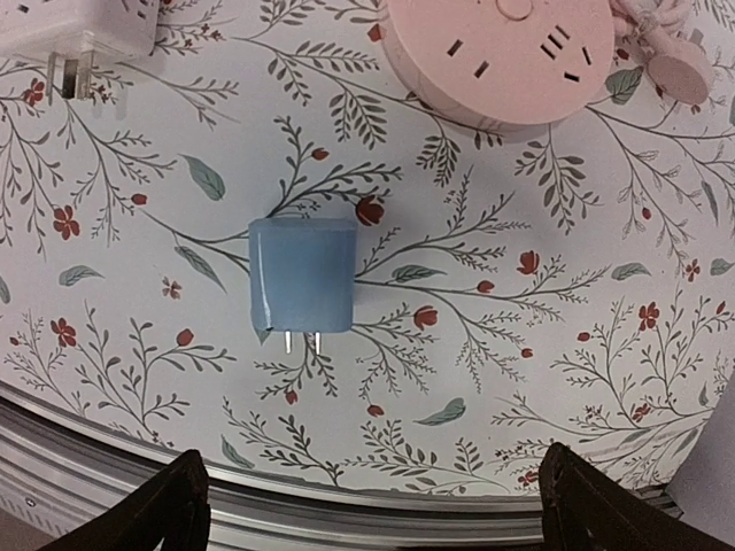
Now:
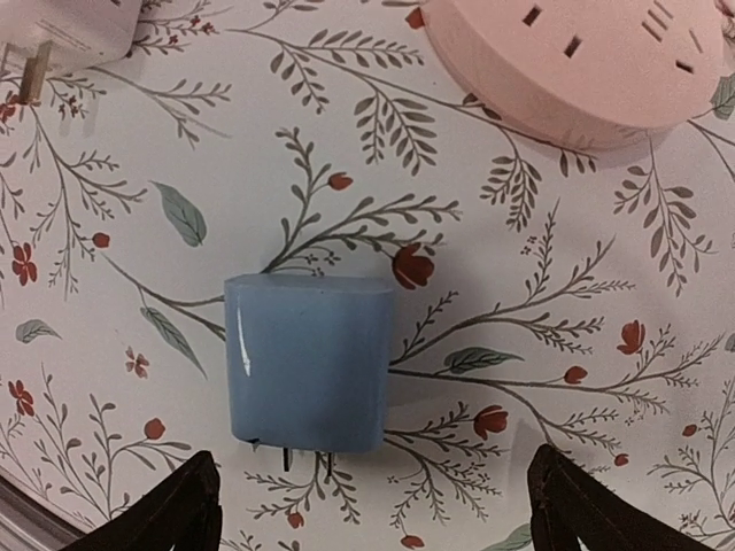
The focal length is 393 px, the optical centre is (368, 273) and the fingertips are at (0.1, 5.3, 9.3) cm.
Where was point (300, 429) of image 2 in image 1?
[299, 320]
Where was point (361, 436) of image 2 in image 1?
[339, 322]
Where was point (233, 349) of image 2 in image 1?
[255, 269]
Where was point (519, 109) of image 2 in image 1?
[445, 107]
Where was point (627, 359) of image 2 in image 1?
[525, 278]
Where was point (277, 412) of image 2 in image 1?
[285, 309]
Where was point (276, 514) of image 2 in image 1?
[277, 394]
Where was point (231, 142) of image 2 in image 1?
[241, 126]
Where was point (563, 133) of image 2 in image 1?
[477, 121]
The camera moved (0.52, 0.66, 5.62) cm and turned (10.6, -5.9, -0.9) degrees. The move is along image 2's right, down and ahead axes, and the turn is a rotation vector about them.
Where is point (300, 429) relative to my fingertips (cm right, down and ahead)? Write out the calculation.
Match in image 1: (299, 320)
Lens distortion: too large to triangulate
Estimated depth ≈ 9.1 cm
Right of the camera ≈ -1.7 cm
Down from the camera ≈ 3.8 cm
Offset = (right, down, depth) - fingertips = (-1.7, 3.8, 9.1) - (0.1, 5.3, 9.3) = (-1.8, -1.5, -0.2) cm
Between the fingers? maybe
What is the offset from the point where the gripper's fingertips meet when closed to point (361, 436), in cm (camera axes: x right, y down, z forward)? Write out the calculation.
Match in image 1: (339, 322)
Lens distortion: too large to triangulate
Estimated depth ≈ 9.1 cm
Right of the camera ≈ -0.2 cm
Down from the camera ≈ 4.0 cm
Offset = (right, down, depth) - fingertips = (-0.2, 4.0, 9.1) - (0.1, 5.3, 9.3) = (-0.3, -1.3, -0.2) cm
Between the fingers? maybe
